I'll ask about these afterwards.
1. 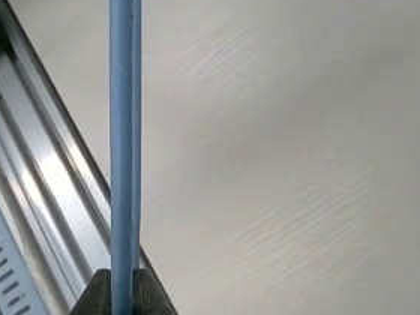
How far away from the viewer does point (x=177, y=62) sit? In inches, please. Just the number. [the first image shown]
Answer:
18.0
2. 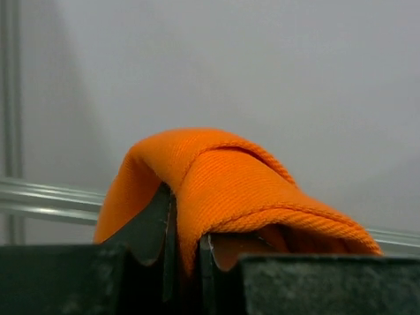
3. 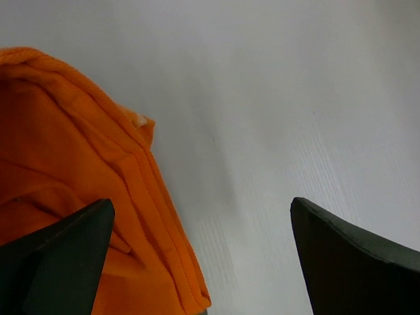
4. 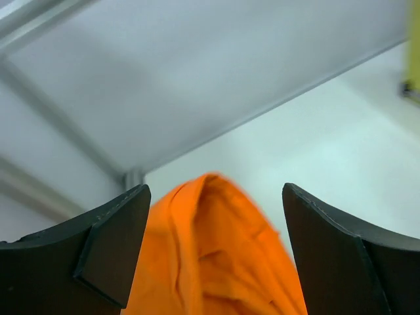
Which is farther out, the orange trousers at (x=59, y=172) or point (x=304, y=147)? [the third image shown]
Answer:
point (x=304, y=147)
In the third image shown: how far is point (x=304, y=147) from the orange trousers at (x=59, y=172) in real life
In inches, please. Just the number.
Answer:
12.7
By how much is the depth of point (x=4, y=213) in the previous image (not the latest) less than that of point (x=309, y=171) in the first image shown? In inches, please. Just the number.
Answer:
8.5
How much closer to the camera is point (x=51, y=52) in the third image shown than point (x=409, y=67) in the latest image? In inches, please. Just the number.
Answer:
4.4
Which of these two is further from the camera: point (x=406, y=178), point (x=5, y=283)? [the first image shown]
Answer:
point (x=5, y=283)
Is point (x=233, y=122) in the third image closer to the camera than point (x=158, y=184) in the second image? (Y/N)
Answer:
N.
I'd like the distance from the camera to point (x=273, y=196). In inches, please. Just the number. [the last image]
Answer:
22.7
